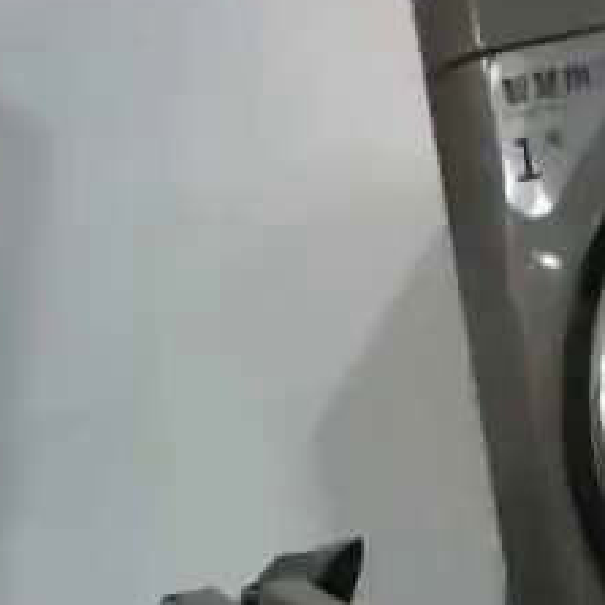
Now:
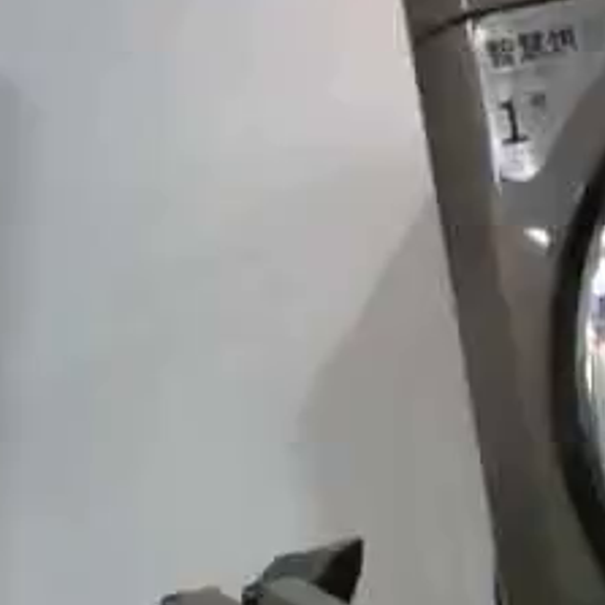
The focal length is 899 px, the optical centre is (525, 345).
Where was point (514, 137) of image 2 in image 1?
[528, 173]
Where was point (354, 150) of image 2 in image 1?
[366, 178]
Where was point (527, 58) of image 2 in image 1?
[542, 95]
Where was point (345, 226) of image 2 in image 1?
[358, 254]
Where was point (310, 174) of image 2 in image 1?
[323, 202]
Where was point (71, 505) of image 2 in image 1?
[82, 532]
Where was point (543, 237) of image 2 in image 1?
[558, 273]
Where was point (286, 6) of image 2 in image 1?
[300, 36]
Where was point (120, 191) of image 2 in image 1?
[135, 218]
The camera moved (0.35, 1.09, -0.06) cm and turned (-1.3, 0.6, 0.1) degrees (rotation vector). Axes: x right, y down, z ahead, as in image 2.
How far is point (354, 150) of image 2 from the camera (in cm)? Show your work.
Same point in image 1: (366, 178)
Lens distortion: small
Without the rotation = (366, 178) rotated by (1.3, -0.6, -0.1) degrees = (355, 157)
Shift in y = 157 − 150 = 7 px, too small to triangulate
Depth by eye ≈ 146.3 cm
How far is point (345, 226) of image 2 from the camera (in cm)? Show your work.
Same point in image 1: (358, 254)
Lens distortion: small
Without the rotation = (358, 254) rotated by (1.3, -0.6, -0.1) degrees = (348, 233)
Shift in y = 233 − 226 = 7 px, too small to triangulate
Depth by eye ≈ 145.1 cm
